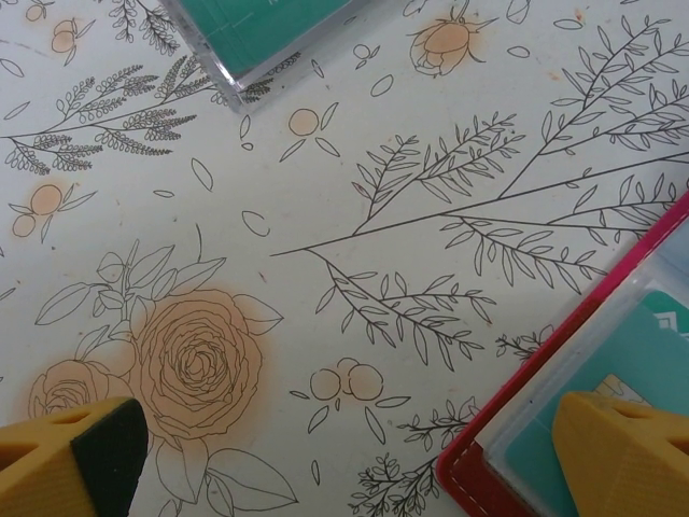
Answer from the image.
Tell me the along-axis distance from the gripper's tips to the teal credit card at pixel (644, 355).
Around 0.6 centimeters.
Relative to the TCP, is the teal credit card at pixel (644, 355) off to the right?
Yes.
